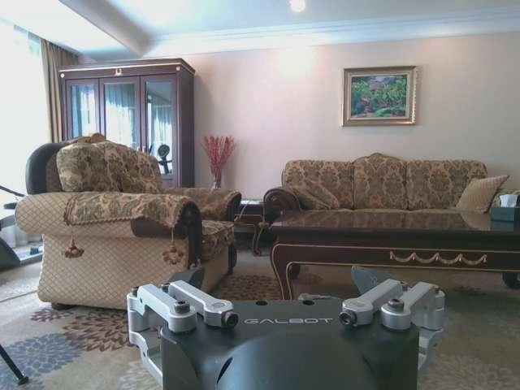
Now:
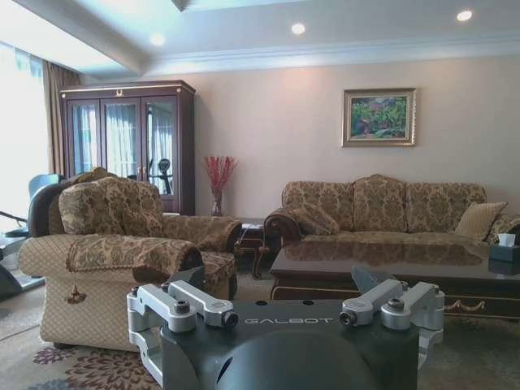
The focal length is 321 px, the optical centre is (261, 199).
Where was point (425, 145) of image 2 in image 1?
[426, 124]
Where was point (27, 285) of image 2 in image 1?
[25, 259]
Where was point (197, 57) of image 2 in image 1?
[196, 37]
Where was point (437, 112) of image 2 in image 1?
[438, 90]
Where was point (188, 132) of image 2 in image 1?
[188, 112]
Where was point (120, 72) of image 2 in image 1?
[120, 52]
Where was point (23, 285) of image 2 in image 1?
[21, 259]
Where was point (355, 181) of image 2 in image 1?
[355, 160]
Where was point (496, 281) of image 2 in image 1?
[497, 235]
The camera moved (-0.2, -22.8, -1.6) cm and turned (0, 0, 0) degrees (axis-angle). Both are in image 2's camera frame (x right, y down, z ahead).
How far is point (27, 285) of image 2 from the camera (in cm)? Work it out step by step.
Same point in image 1: (25, 259)
Lens distortion: small
Without the rotation = (25, 259) rotated by (0, 0, 0) degrees = (25, 259)
Shift in y = 259 - 285 = -26 px
Pixels from centre = 259 - 199 = 60 px
Depth = (focal length × move down - pixels from centre × move ahead) / shift = (321 × (-22.8) - 60 × (-1.6)) / (-26) = (-7318.8 - (-96)) / (-26) = -7222.8 / (-26) = 277.8 cm
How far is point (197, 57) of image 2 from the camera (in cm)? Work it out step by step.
Same point in image 1: (196, 37)
Lens distortion: small
Without the rotation = (196, 37) rotated by (0, 0, 0) degrees = (196, 37)
Shift in y = 37 - 57 = -20 px
Pixels from centre = 37 - 199 = -162 px
Depth = (focal length × move down - pixels from centre × move ahead) / shift = (321 × (-22.8) - (-162) × (-1.6)) / (-20) = (-7318.8 - 259.2) / (-20) = -7578 / (-20) = 378.9 cm
